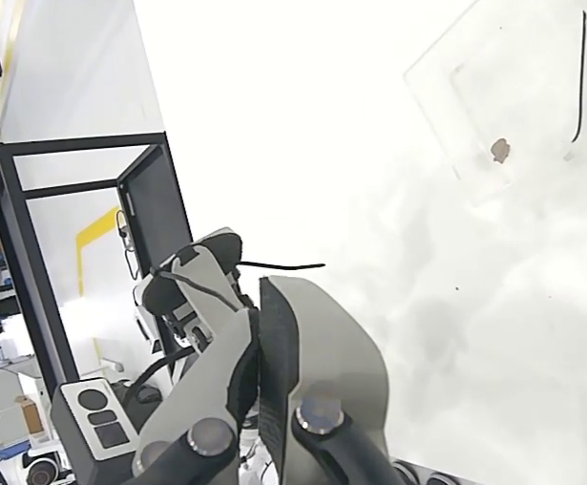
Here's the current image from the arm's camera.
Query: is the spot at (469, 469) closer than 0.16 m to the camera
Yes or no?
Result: no
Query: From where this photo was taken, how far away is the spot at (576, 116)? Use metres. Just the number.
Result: 0.258
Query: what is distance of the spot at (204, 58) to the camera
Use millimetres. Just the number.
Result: 539
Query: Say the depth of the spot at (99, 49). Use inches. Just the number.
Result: 91.0
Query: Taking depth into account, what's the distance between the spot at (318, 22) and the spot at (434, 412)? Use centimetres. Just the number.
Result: 34.1
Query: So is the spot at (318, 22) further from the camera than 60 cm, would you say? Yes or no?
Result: no
